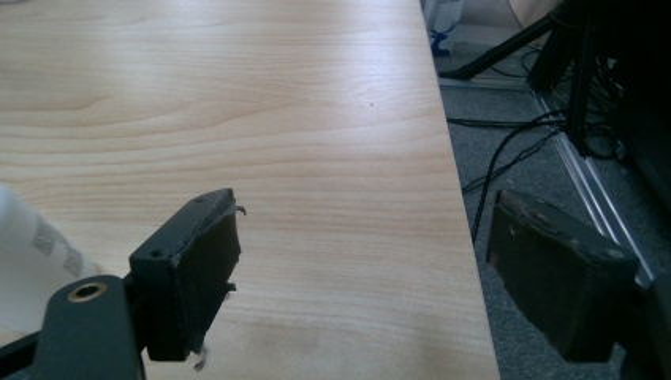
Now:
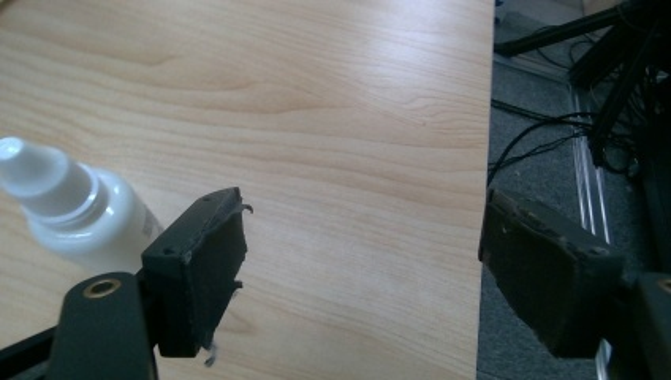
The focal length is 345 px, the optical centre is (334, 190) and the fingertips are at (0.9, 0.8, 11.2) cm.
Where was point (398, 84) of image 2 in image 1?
[338, 77]
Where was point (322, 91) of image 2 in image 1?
[259, 97]
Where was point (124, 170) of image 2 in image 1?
[44, 210]
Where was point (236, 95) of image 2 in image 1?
[169, 118]
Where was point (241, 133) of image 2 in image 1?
[176, 150]
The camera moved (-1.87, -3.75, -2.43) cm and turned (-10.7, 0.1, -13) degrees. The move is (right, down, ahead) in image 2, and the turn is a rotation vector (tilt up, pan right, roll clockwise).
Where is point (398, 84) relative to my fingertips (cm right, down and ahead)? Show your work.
In image 1: (338, 77)
Lens distortion: small
Without the rotation = (338, 77) rotated by (10.7, -0.1, 13) degrees = (373, 5)
Parallax in y = 5 - 84 = -79 px
Pixels from centre = 5 - 190 = -185 px
Depth = (focal length * move down - pixels from centre * move ahead) / parallax = (345 * (-3.75) - (-185) * (-2.43)) / (-79) = (-1293.75 - 449.55) / (-79) = -1743.3 / (-79) = 22.1 cm
Right of the camera = (x - centre x) * depth / focal length = (398 - 334) * 22.1 / 345 = 4.1 cm
Down from the camera = (y - centre y) * depth / focal length = (84 - 190) * 22.1 / 345 = -6.8 cm
Offset = (right, down, depth) - fingertips = (4.1, -6.8, 22.1) - (0.9, 0.8, 11.2) = (3.2, -7.6, 10.9) cm
Would closing now pinch that exact spot? no
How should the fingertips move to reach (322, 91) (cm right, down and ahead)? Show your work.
In image 1: (259, 97)
Lens distortion: small
Without the rotation = (259, 97) rotated by (10.7, -0.1, 13) degrees = (285, 8)
Parallax in y = 8 - 91 = -83 px
Pixels from centre = 8 - 190 = -182 px
Depth = (focal length * move down - pixels from centre * move ahead) / parallax = (345 * (-3.75) - (-182) * (-2.43)) / (-83) = (-1293.75 - 442.26) / (-83) = -1736.01 / (-83) = 20.9 cm
Right of the camera = (x - centre x) * depth / focal length = (322 - 334) * 20.9 / 345 = -0.7 cm
Down from the camera = (y - centre y) * depth / focal length = (91 - 190) * 20.9 / 345 = -6.0 cm
Offset = (right, down, depth) - fingertips = (-0.7, -6.0, 20.9) - (0.9, 0.8, 11.2) = (-1.6, -6.8, 9.7) cm
Would closing now pinch that exact spot? no
